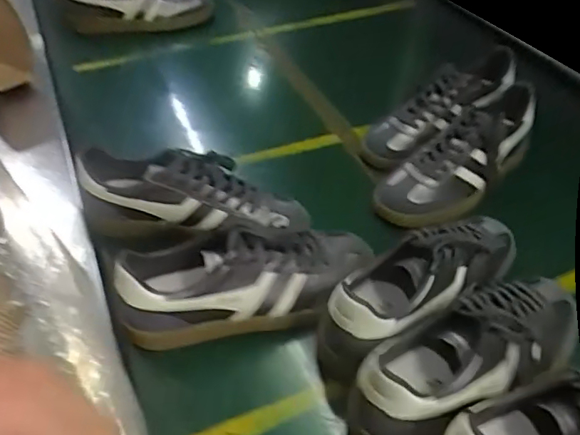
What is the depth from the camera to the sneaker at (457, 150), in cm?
68.2
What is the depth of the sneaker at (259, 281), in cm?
54.0
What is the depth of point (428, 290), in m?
0.492
